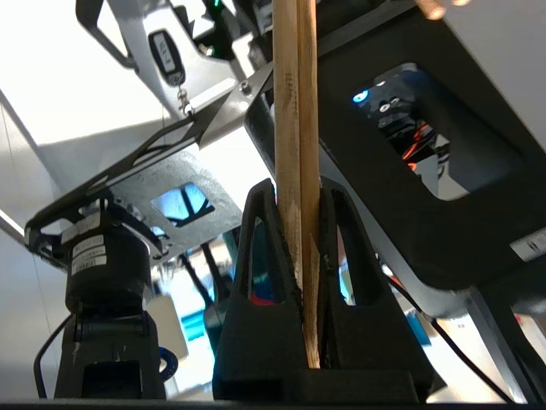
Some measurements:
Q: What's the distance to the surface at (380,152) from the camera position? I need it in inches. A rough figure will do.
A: That's 11 inches.
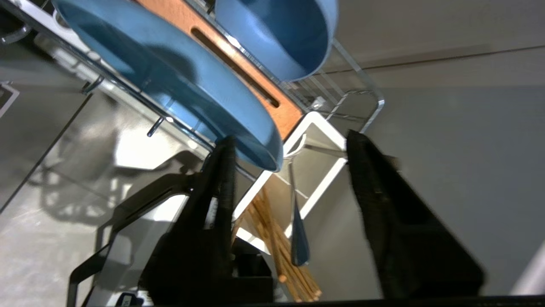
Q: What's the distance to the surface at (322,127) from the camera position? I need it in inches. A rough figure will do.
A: That's 12 inches.
